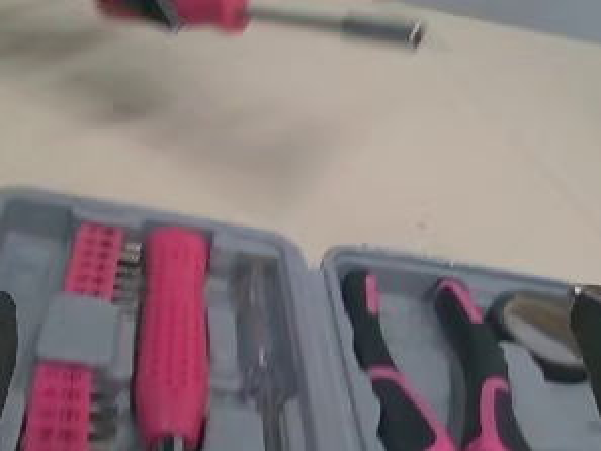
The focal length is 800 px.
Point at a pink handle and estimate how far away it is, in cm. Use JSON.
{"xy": [168, 389], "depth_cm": 22.9}
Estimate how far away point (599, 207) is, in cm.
46.9
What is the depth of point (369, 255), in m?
0.315
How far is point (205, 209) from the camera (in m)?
0.352
